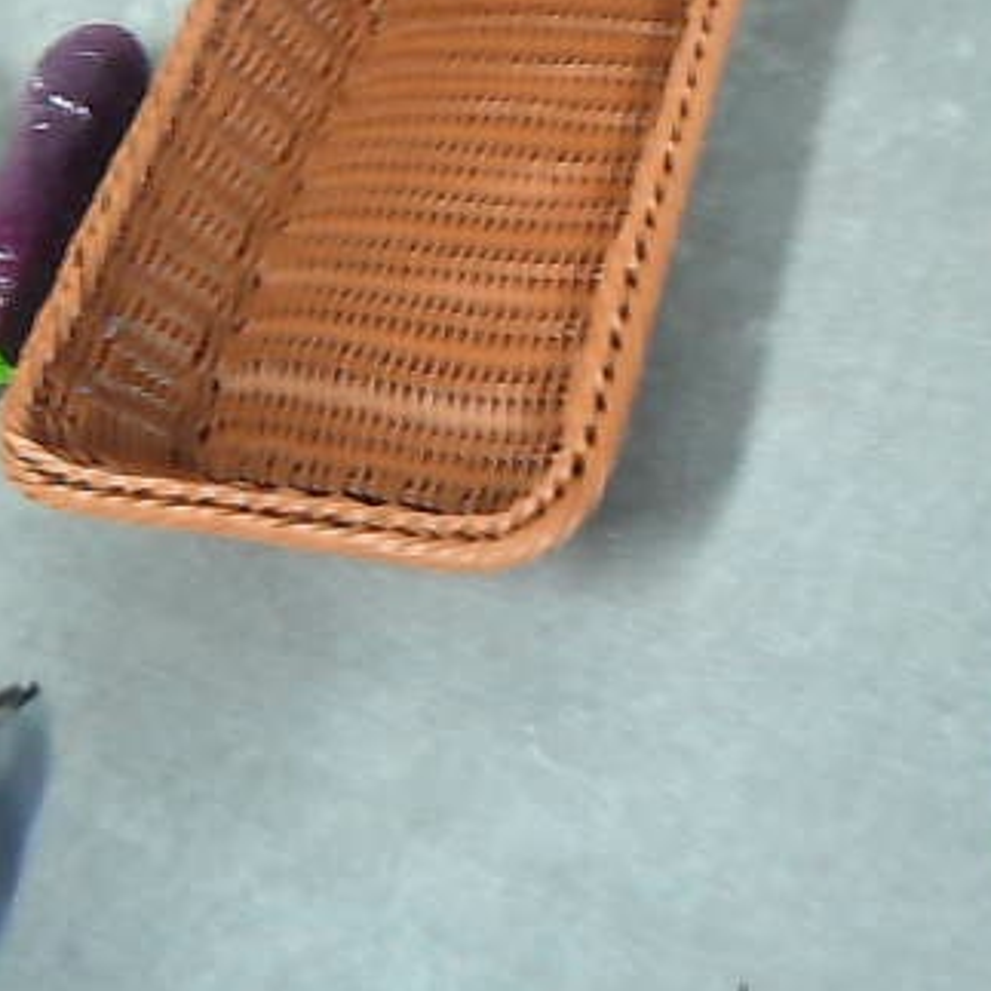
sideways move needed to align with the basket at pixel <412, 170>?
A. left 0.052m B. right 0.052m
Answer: A. left 0.052m
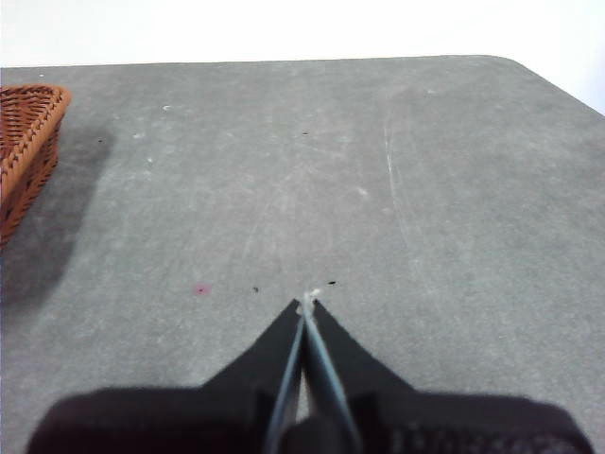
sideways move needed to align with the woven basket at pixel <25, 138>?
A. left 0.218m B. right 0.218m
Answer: A. left 0.218m
